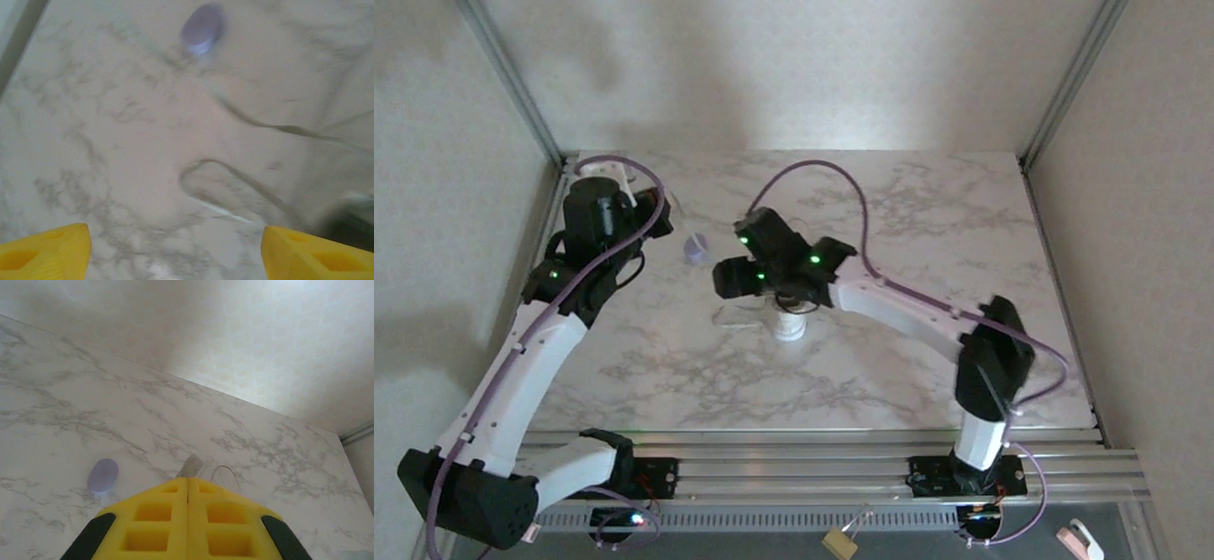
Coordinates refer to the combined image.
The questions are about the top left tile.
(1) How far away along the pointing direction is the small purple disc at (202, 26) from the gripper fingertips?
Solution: Approximately 24.6cm.
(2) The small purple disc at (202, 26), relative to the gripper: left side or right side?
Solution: Right.
